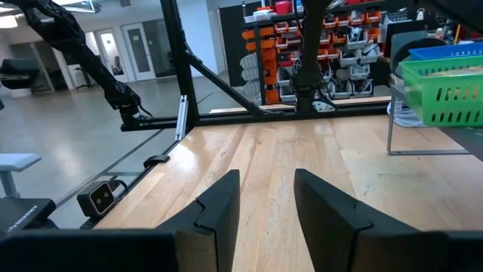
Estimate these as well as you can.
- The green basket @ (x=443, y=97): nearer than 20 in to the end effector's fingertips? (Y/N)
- Y
